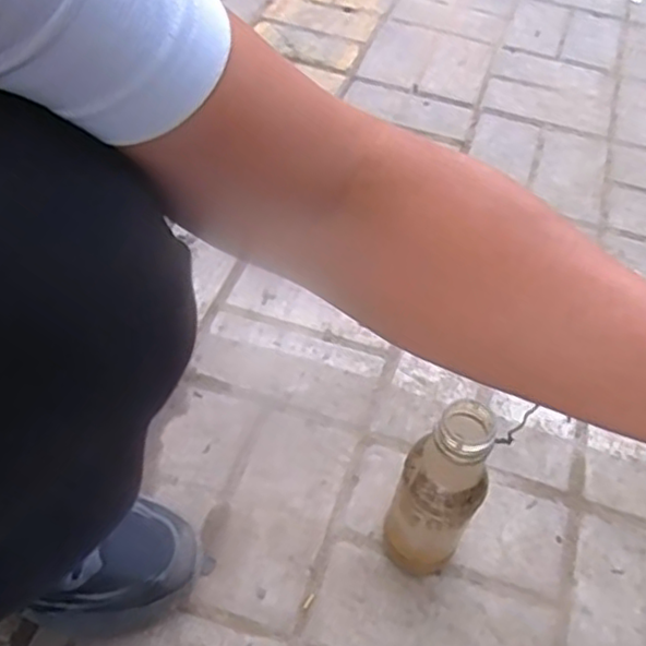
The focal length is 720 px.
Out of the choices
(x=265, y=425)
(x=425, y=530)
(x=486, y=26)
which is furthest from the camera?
(x=486, y=26)

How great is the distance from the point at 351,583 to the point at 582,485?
23.4 cm

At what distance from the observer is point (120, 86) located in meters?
0.214

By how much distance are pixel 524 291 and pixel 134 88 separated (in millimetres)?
167

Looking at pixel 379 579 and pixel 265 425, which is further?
pixel 265 425

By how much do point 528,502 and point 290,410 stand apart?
0.234m

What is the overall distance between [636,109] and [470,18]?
0.335 meters

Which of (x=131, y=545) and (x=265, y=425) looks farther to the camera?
(x=265, y=425)

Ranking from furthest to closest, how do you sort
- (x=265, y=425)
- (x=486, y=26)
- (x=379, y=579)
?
(x=486, y=26), (x=265, y=425), (x=379, y=579)

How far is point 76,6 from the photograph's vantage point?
0.199 metres

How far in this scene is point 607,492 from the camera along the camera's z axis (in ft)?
2.145

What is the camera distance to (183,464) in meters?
0.651

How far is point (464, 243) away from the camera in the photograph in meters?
0.292

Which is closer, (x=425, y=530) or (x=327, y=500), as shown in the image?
(x=425, y=530)

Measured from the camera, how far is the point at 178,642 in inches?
21.77

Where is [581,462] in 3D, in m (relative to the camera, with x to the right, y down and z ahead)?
(0.243, 0.131, 0.672)

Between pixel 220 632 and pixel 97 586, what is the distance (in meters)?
0.102

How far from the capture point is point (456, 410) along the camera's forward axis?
0.484 metres

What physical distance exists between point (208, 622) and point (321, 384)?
245 mm

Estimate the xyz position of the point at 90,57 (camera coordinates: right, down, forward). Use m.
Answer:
(-0.066, -0.076, 0.206)

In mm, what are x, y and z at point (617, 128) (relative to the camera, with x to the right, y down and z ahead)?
(427, -283, 1029)

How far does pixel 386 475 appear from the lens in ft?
2.150

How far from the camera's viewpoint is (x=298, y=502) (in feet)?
2.076
